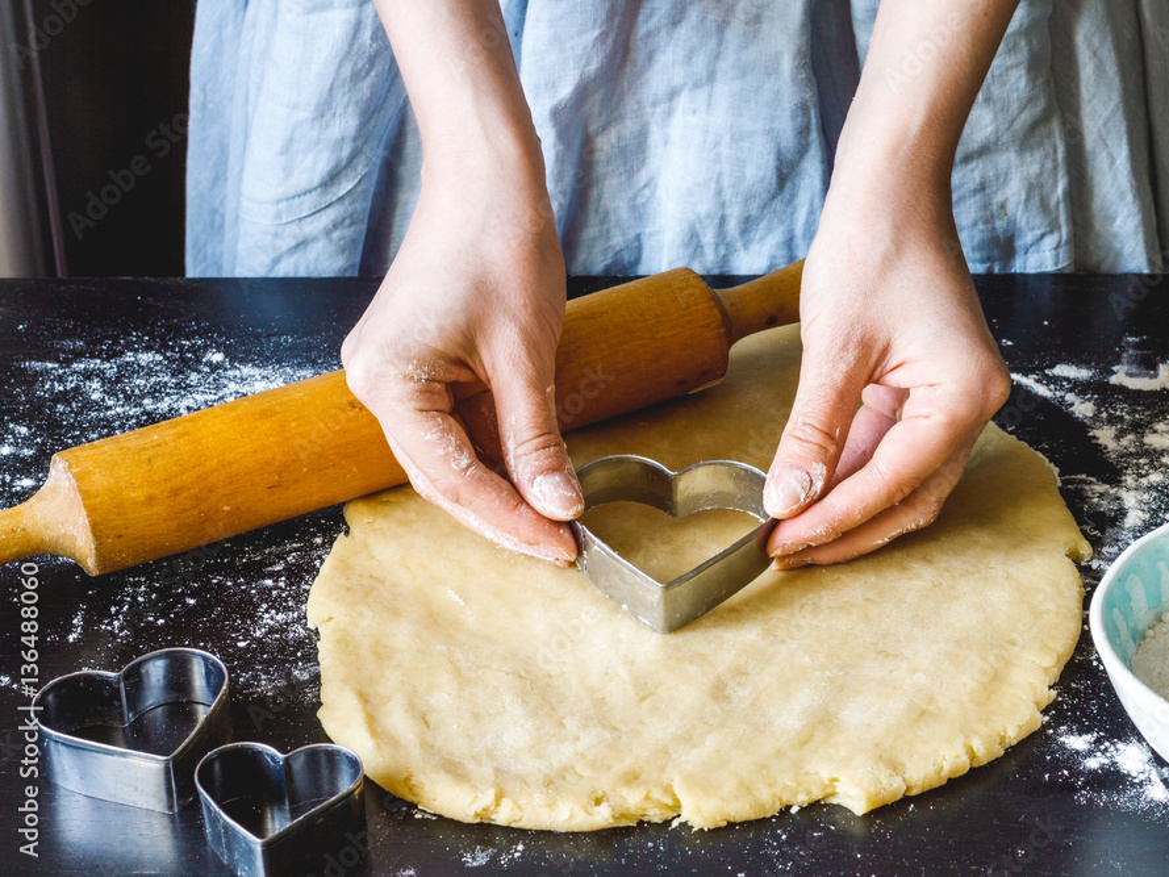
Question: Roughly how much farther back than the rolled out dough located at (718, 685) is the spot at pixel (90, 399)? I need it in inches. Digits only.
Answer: 6.6

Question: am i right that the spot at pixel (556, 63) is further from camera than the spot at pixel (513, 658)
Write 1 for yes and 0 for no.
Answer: 1

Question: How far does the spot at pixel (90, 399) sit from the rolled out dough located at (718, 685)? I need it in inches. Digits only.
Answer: 13.6

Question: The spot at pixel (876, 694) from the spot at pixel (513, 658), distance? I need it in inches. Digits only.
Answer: 5.1

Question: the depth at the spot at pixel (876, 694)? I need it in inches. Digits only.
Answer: 21.2

